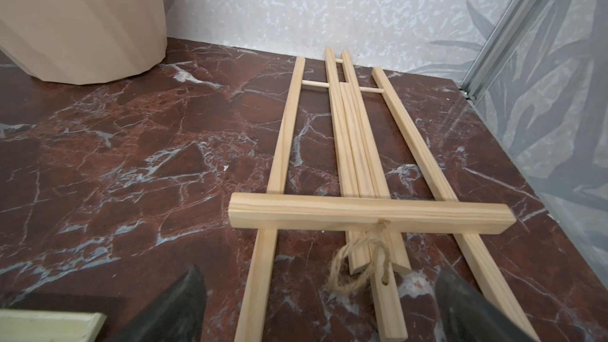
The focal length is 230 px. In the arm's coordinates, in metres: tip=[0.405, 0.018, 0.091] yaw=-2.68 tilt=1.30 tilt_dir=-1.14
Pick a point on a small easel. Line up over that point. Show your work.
Small easel: at (272, 211)
Spot straight below the gripper: (303, 328)
Gap right in the image ~ -0.027 m
Gap up in the image ~ 0.055 m
Image right, in the arm's axes = (cos(yaw), sin(yaw)) = (cos(-2.68), sin(-2.68)) = (-0.895, -0.445)
Image up, in the arm's axes = (-sin(yaw), cos(yaw)) = (0.445, -0.895)
Move = gap right * image right + gap up * image up = -0.027 * (-0.895, -0.445) + 0.055 * (0.445, -0.895) = (0.049, -0.037) m
New position = tip + move = (0.405, 0.018) + (0.049, -0.037) = (0.454, -0.019) m
Length of the move = sqrt(0.049**2 + (-0.037)**2) = 0.061 m
Lined up to begin with (within 0.02 m)? 0.061 >= 0.02, so no
